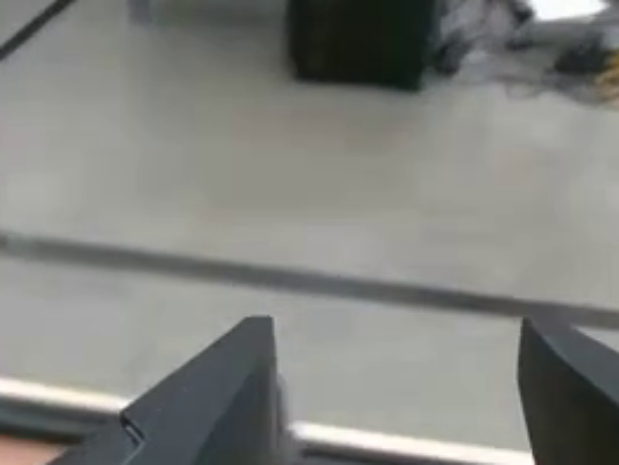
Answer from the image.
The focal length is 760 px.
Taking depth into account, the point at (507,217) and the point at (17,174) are 4.7 feet apart.
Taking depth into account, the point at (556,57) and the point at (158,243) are 6.4 feet apart.
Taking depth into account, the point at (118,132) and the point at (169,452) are 8.1 feet apart.
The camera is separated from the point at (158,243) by 6.6 feet.
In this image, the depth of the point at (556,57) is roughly 10.2 feet.
